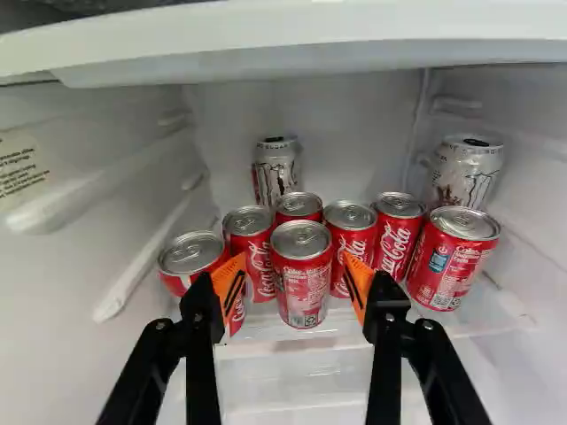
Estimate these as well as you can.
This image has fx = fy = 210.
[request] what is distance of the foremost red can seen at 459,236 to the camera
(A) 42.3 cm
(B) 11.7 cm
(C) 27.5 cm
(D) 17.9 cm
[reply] (D)
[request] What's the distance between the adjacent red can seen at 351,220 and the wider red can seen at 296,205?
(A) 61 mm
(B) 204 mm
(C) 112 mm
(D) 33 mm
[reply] (A)
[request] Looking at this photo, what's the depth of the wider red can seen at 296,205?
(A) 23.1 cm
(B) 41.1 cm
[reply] (A)
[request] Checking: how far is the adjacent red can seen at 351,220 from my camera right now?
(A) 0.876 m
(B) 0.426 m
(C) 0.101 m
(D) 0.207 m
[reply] (D)
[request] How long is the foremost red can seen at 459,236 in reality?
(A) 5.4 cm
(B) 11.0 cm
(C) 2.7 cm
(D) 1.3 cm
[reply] (B)
